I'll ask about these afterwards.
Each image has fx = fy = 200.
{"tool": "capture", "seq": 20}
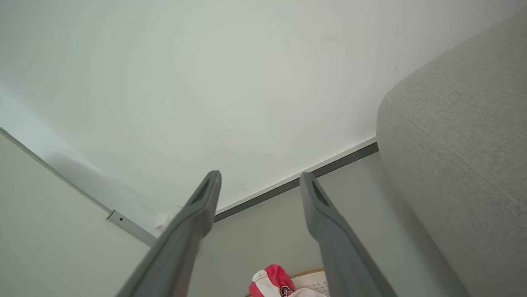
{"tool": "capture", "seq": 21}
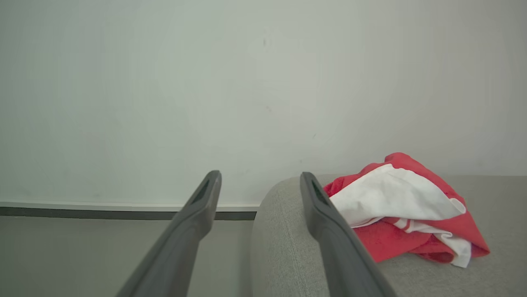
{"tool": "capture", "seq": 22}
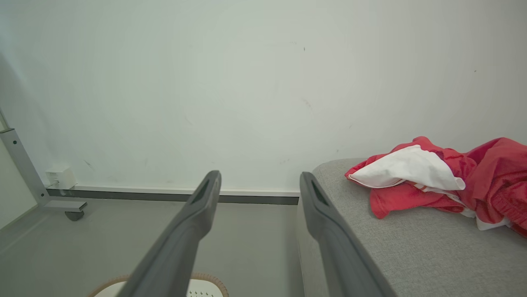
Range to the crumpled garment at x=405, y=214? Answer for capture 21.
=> That's 20 cm.
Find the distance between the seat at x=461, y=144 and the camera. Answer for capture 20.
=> Its depth is about 23 cm.
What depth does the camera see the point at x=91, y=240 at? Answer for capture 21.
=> 63 cm.
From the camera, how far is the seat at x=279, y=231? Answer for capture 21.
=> The camera is 32 cm from the seat at x=279, y=231.
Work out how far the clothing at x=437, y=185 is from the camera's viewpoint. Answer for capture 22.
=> The clothing at x=437, y=185 sits about 27 cm away.
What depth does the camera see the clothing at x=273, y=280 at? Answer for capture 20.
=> Estimated at 43 cm.
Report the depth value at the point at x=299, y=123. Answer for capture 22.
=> 71 cm.
